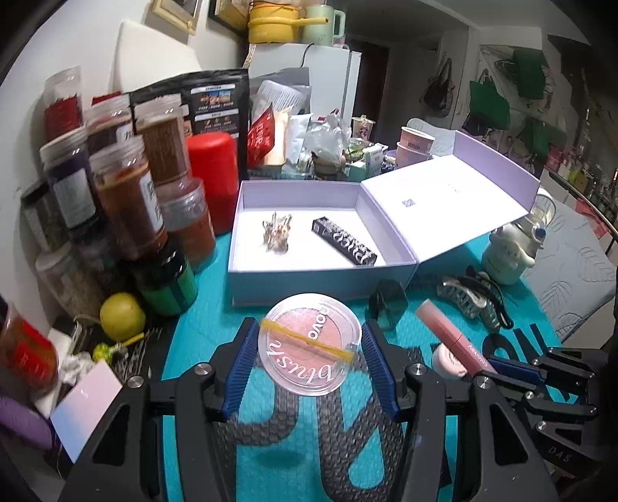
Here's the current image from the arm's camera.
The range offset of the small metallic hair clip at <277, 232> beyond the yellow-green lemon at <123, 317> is 14.3 cm.
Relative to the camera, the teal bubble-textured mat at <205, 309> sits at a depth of 26.0 cm.
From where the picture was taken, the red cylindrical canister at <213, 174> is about 29.9 cm away.
